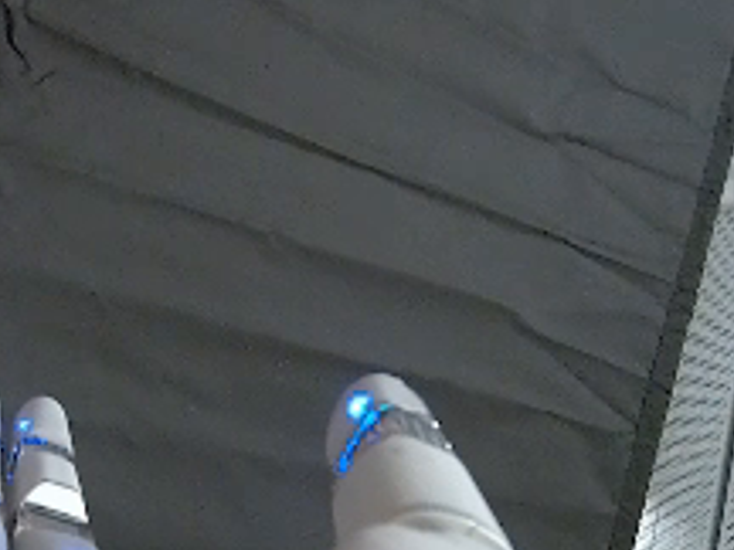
nearest pick (the surface at (351,222), the surface at (671,500)) - The surface at (351,222).
camera-to-surface at (395,358) distance - 30.9 inches.
range offset the surface at (545,531) behind the surface at (181,371) - 8.5 inches.
range to the surface at (253,147) - 28.1 inches.
lens-to-surface at (297,531) distance - 28.1 inches.
range the surface at (671,500) to the surface at (351,222) - 49.4 inches.
est. distance the surface at (297,531) to the surface at (395,358) - 7.3 inches.
true distance the surface at (545,531) to the surface at (181,371) - 17.2 inches.
